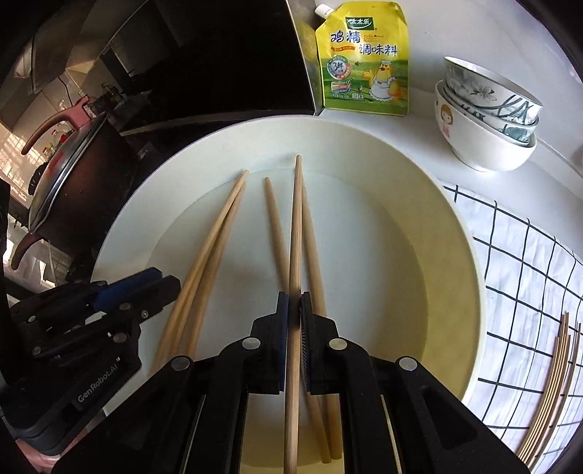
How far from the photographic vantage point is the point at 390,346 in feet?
0.421

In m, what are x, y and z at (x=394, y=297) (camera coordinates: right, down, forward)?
(0.070, 0.034, 0.141)

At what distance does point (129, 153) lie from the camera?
0.220 meters

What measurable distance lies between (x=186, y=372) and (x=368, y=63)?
1.157 feet

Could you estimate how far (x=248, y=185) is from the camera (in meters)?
0.212

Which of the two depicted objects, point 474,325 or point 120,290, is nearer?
point 474,325

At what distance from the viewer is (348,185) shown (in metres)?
0.185

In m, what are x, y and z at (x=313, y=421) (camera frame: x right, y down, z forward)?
(0.014, 0.114, 0.115)

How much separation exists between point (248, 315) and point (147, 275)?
0.265 feet

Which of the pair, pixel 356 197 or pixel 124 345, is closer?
pixel 124 345

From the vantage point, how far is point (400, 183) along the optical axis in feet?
0.447

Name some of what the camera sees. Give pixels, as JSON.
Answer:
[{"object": "yellow pouch", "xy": [364, 58]}, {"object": "checked cloth", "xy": [517, 262]}]

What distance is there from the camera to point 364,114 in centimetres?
27.0

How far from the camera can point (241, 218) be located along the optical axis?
0.649 ft

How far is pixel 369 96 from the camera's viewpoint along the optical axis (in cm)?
24.4

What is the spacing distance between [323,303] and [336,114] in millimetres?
273

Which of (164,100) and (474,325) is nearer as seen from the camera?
(474,325)

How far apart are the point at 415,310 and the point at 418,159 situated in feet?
0.594
